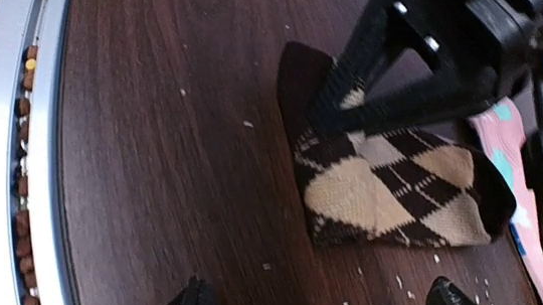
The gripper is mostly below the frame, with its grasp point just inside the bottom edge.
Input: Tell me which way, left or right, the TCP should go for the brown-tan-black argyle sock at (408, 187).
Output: right
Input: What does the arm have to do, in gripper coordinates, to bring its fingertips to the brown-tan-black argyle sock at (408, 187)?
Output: 4.9 cm to the right, 2.0 cm down and 8.5 cm forward
